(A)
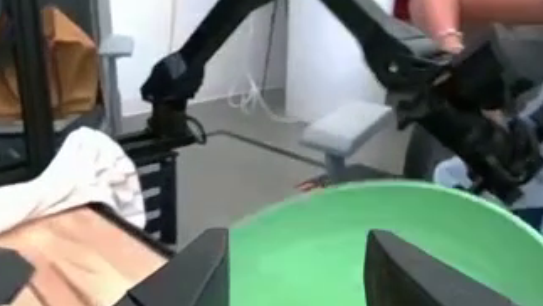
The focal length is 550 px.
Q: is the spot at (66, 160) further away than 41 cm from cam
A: yes
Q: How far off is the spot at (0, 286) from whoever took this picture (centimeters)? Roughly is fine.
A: approximately 22 cm
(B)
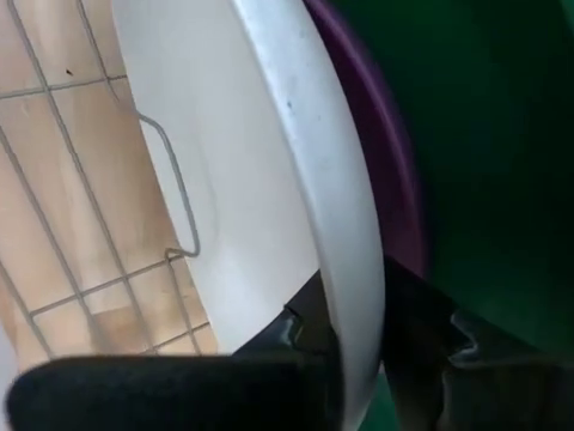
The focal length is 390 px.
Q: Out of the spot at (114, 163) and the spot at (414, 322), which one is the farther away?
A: the spot at (114, 163)
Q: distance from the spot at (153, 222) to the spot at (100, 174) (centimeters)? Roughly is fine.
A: approximately 5 cm
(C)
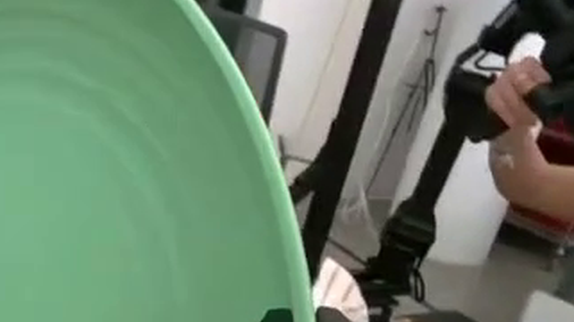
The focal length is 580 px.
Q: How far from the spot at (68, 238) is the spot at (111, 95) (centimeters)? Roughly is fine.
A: approximately 4 cm
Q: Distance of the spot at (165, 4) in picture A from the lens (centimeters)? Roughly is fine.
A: approximately 342 cm
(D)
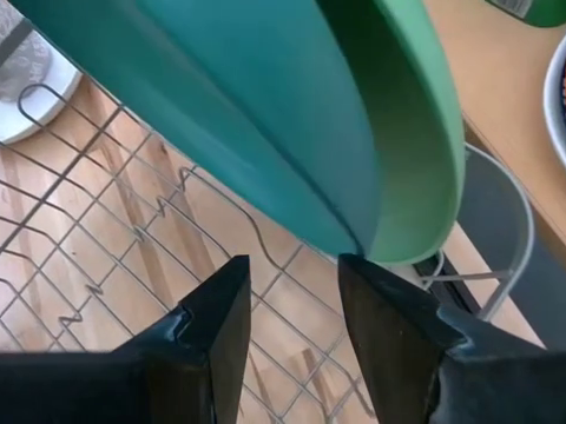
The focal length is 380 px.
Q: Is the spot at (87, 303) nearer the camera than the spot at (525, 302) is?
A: no
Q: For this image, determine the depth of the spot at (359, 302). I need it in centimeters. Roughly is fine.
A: approximately 9 cm
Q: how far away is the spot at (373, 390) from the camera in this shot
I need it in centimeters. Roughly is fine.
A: approximately 9 cm
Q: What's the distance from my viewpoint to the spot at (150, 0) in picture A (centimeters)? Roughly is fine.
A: approximately 339 cm
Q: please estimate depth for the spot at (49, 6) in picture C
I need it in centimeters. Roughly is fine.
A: approximately 16 cm
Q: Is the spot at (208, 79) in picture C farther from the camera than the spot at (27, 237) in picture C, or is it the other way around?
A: the spot at (27, 237) in picture C
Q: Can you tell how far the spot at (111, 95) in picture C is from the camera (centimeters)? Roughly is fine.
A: approximately 15 cm
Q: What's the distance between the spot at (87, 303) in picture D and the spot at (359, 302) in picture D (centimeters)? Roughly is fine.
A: approximately 32 cm
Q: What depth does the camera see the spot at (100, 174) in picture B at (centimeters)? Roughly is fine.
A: approximately 25 cm
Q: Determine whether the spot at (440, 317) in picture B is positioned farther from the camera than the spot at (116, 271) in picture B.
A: no
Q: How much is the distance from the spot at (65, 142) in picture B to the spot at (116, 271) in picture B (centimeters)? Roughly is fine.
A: approximately 9 cm
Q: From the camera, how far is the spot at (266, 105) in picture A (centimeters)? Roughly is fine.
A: approximately 434 cm
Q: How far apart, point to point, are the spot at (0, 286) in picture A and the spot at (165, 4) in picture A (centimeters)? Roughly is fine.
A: approximately 340 cm
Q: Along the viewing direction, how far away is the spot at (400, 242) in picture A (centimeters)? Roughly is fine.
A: approximately 10 cm
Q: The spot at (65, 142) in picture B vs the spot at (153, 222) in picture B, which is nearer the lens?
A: the spot at (65, 142) in picture B
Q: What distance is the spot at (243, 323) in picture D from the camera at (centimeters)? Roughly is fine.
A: approximately 9 cm
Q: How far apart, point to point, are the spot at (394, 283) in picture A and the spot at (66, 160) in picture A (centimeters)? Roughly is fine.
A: approximately 79 cm
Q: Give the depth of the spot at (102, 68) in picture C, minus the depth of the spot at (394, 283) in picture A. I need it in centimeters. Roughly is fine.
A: 7 cm
